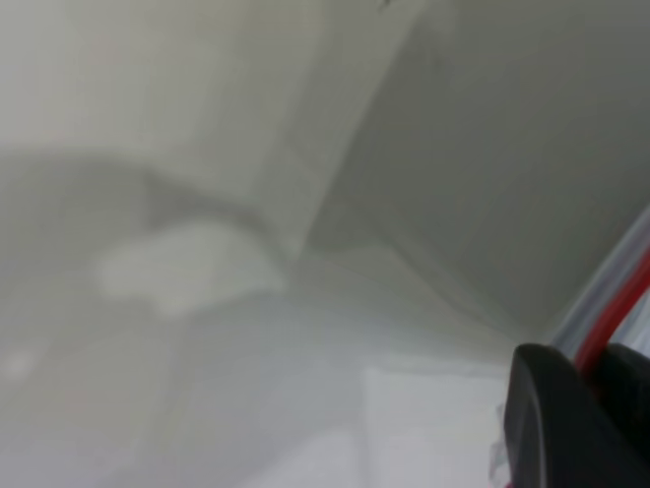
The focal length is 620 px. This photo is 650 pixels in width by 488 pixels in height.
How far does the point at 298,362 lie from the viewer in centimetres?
22.1

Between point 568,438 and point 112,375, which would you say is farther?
point 112,375

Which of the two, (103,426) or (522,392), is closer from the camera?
(522,392)

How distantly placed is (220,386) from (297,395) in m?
0.029

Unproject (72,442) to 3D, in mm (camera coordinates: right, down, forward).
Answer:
(-79, 58, 191)

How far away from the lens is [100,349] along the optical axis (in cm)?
19.2

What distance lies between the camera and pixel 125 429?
198mm

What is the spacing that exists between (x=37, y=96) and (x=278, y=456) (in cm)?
14.1

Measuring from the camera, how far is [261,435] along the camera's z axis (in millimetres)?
219

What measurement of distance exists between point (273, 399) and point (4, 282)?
9.4 cm

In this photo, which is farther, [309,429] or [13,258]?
[309,429]

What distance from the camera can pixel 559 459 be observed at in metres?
0.088

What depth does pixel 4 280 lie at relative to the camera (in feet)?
0.589

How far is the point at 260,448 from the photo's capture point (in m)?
0.219

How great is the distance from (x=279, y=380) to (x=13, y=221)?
99 mm

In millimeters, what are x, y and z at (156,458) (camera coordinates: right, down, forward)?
(-57, 67, 203)

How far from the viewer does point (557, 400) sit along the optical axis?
0.104 metres

